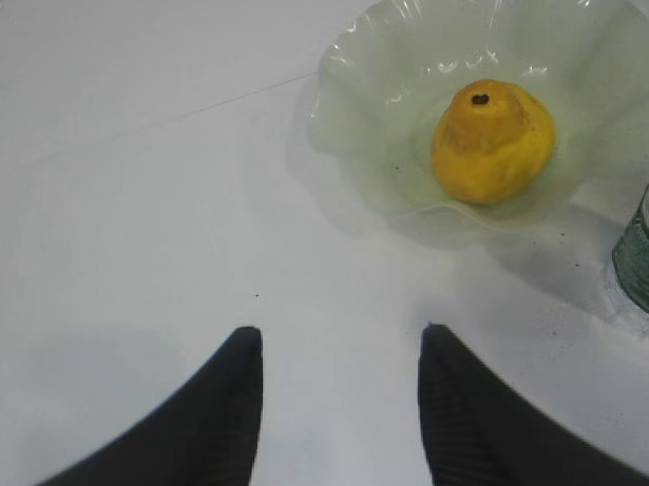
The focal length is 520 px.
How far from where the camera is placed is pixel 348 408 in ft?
0.969

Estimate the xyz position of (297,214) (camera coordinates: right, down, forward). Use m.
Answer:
(-0.020, -0.021, 0.372)

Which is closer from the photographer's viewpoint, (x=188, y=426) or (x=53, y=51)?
(x=188, y=426)

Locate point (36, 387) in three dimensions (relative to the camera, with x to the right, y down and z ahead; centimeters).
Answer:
(-19.0, 9.5, 35.0)

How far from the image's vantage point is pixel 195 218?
391 mm

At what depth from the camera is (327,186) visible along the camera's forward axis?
378mm

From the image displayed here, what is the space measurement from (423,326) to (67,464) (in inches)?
8.99

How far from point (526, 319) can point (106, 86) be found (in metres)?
0.428

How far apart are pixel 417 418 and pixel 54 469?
0.218 m

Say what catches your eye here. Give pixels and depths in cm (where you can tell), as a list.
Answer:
- yellow pear (494,141): 28.6 cm
- wavy glass plate (350,118)

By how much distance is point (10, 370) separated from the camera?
362mm

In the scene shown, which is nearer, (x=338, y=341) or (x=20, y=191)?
(x=338, y=341)

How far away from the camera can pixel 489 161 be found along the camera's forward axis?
0.294 meters

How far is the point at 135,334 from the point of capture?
1.156ft

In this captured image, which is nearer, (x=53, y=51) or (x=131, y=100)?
(x=131, y=100)

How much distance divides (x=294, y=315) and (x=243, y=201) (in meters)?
0.105

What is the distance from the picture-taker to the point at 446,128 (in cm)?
30.0

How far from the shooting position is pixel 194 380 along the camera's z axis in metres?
0.094
